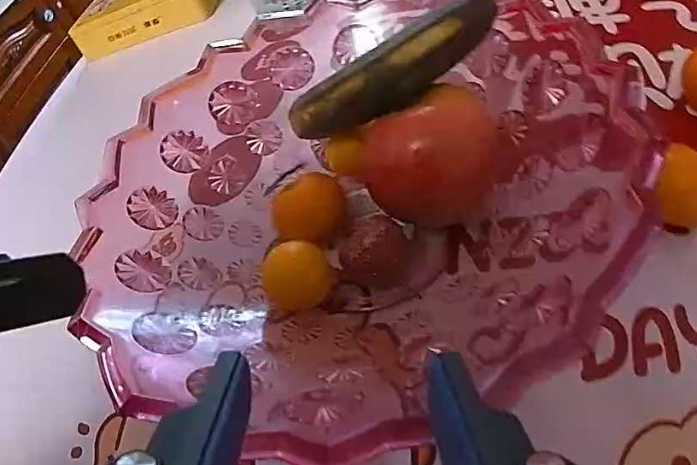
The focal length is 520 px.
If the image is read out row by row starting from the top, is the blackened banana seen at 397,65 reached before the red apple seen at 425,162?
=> yes
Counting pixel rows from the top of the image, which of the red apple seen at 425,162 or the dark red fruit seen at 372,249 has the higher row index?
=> the dark red fruit
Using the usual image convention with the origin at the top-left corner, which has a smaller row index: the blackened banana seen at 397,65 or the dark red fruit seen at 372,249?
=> the blackened banana
